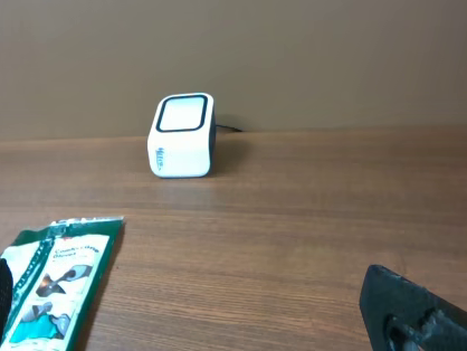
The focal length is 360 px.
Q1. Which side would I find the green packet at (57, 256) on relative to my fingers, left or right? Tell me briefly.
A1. With the gripper as reference, the green packet at (57, 256) sits to the left.

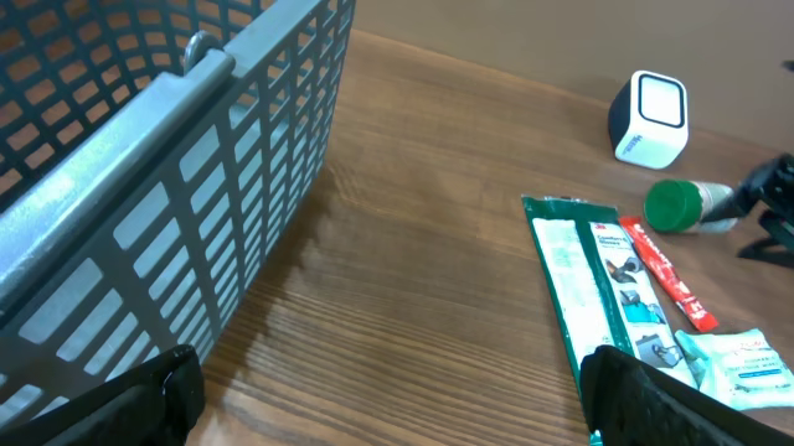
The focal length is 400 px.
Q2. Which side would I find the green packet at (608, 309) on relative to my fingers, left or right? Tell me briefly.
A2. With the gripper as reference, the green packet at (608, 309) sits to the right.

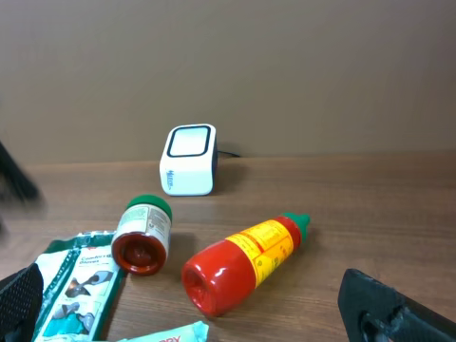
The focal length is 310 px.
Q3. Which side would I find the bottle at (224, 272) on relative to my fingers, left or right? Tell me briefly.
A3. With the gripper as reference, the bottle at (224, 272) sits to the right.

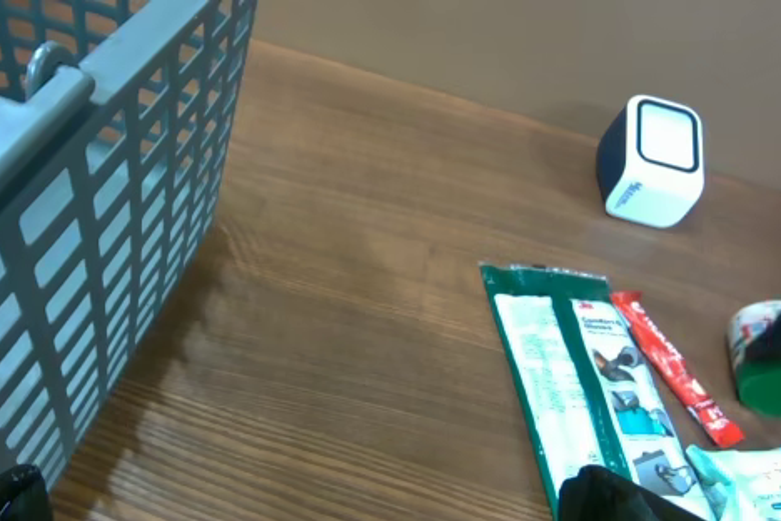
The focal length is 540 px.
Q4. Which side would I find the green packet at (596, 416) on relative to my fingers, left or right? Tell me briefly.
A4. With the gripper as reference, the green packet at (596, 416) sits to the right.

